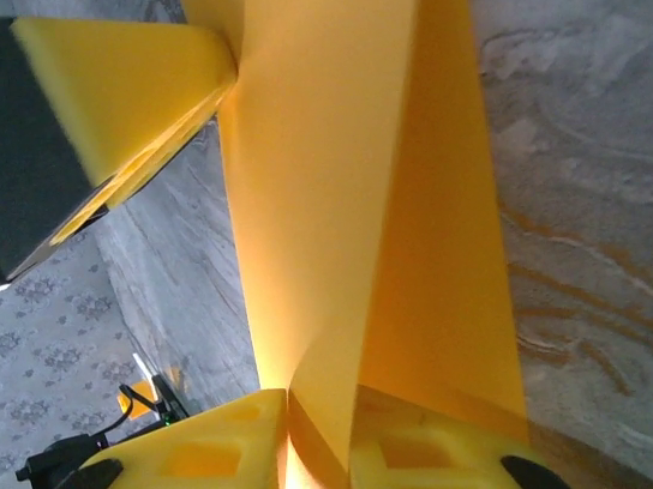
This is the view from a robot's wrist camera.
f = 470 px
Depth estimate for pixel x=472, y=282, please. 3.2in
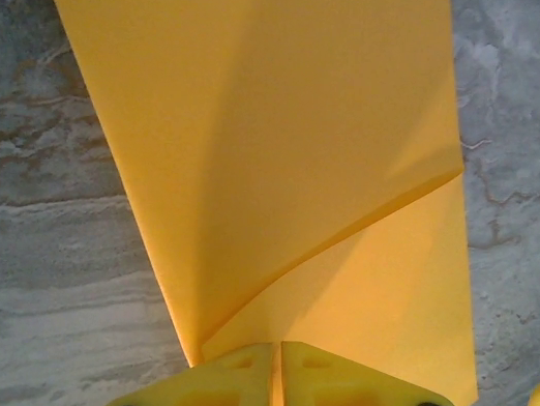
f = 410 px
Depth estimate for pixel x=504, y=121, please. 5.2in
